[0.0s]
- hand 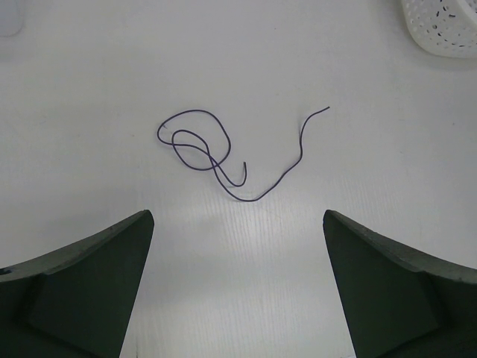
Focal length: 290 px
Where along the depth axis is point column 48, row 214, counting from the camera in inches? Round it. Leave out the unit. 11
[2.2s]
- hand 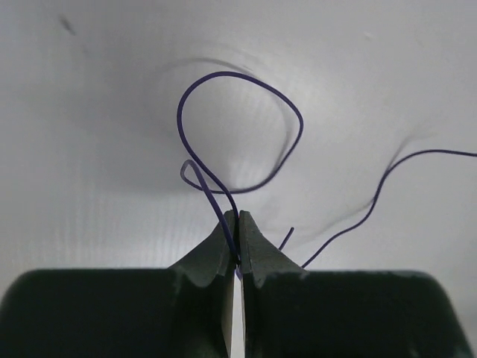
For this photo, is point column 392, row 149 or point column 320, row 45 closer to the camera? point column 320, row 45
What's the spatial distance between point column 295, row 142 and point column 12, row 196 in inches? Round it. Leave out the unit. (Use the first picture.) 11
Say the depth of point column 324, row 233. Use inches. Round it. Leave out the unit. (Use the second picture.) 8
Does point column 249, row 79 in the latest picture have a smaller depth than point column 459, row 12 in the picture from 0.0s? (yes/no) yes
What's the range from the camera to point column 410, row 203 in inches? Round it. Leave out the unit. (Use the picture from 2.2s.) 8
